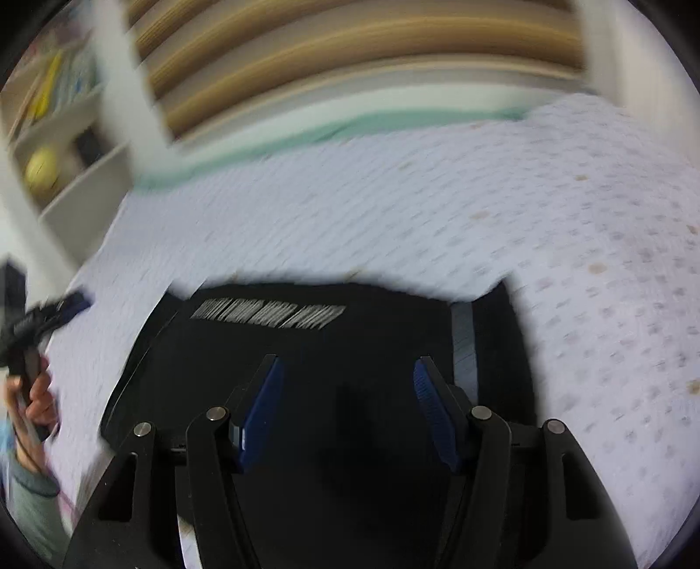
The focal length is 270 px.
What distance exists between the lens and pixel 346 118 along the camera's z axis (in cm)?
70.3

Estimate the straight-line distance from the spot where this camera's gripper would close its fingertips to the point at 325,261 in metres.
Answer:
0.275

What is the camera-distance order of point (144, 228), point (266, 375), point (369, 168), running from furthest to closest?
point (144, 228), point (369, 168), point (266, 375)

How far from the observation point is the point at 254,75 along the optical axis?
1.954 ft

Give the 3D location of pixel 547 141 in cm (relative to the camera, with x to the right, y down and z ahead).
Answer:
(41.3, -31.8, 37.8)

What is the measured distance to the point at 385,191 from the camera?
44.7cm

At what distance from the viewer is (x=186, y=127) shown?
73.4 cm

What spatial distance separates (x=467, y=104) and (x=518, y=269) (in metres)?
0.615

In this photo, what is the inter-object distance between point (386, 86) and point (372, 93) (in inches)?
1.90

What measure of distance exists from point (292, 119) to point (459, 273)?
0.751 meters

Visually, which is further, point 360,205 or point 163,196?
point 163,196

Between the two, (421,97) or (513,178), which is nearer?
(513,178)

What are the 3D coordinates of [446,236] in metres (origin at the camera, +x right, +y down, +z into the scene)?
(0.133, -0.079, 0.346)

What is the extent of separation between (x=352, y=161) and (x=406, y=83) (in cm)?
35.0

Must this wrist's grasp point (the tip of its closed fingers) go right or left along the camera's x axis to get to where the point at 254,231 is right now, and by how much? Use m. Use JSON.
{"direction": "left", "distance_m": 0.182}

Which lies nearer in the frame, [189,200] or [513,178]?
[513,178]

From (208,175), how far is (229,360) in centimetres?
78.5

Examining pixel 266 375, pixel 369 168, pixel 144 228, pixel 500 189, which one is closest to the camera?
pixel 266 375

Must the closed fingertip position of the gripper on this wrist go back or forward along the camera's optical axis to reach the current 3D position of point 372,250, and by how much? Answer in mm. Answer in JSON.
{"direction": "forward", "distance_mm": 248}

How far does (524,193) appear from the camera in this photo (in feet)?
1.115

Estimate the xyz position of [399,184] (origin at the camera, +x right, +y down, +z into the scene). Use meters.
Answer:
(0.089, -0.196, 0.448)

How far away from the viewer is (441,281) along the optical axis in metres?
0.310

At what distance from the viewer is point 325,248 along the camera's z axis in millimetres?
406

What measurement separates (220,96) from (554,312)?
104.2 centimetres

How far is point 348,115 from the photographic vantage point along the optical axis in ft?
2.273

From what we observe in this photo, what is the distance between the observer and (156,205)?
763 mm

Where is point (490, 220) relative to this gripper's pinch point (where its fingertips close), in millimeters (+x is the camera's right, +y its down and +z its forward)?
(198, -141, 205)
